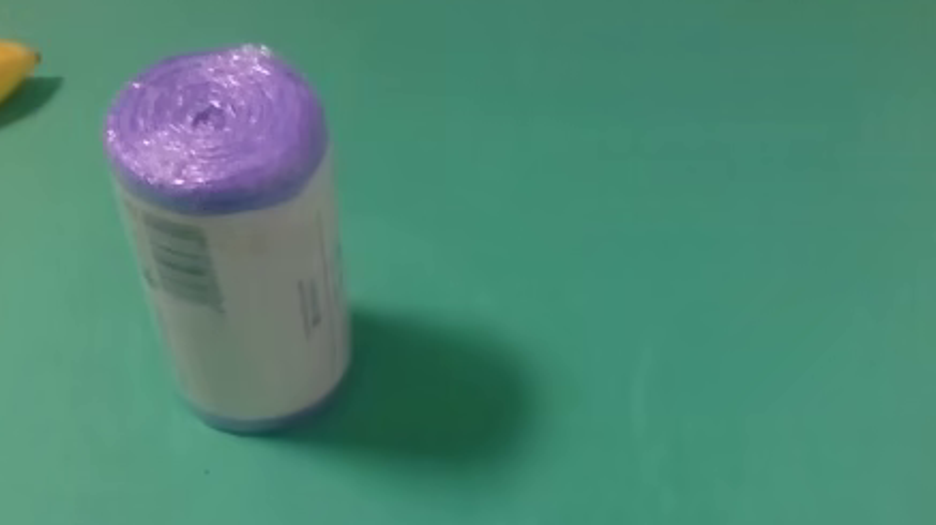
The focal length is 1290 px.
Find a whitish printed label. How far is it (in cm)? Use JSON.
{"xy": [225, 241], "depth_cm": 37.0}
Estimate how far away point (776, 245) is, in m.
0.50
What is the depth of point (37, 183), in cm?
53.3
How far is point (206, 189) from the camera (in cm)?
35.8
